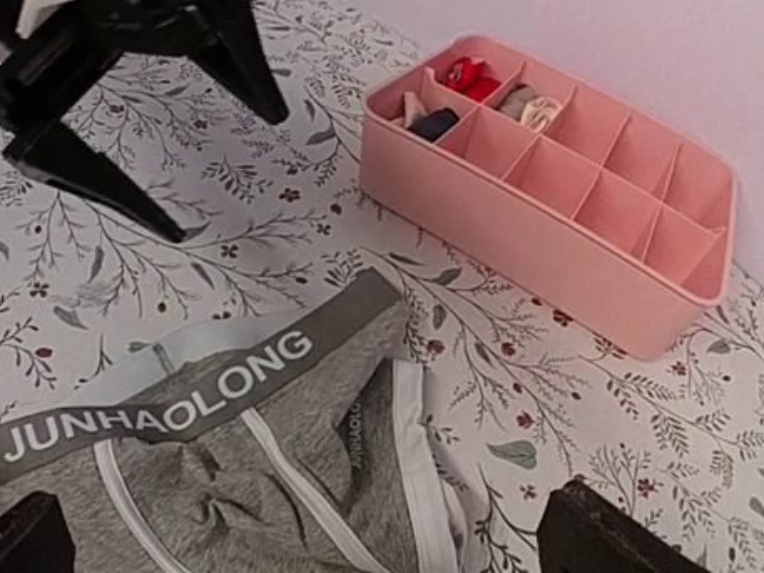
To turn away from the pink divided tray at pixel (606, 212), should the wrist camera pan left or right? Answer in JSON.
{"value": "left"}
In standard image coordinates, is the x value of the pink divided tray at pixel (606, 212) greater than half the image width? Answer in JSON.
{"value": "yes"}
